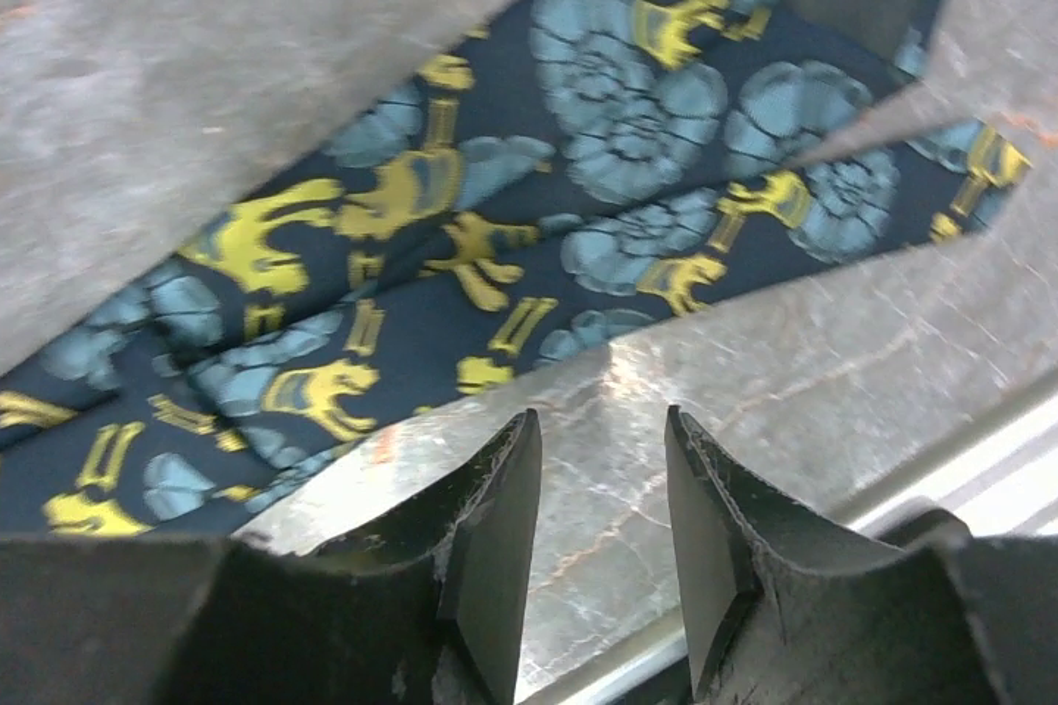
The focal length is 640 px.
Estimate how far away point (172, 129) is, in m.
0.151
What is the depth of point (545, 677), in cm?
20.9
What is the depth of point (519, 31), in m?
0.157
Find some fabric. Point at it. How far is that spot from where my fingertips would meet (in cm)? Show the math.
Where the fingertips would meet: pixel (602, 426), depth ≈ 15.0 cm
Fabric: pixel (554, 199), depth ≈ 16.7 cm
Forward = object depth - fingertip depth = 16.7 - 15.0 = 1.7 cm
Right of the fingertips ≈ -1.3 cm
Down from the fingertips ≈ -5.8 cm
Straight-line distance = sqrt(forward^2 + right^2 + down^2) = sqrt(1.7^2 + (-1.3)^2 + (-5.8)^2) = 6.2 cm
